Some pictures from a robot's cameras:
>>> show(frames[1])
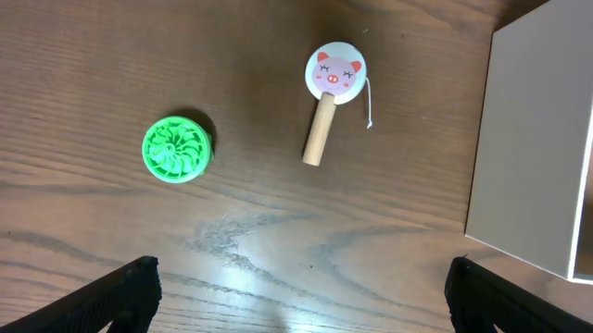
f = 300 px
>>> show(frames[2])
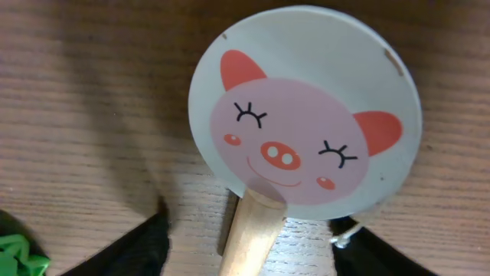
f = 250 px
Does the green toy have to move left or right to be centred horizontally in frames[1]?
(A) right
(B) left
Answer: (A) right
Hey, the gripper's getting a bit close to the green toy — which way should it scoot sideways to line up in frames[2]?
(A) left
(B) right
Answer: (A) left
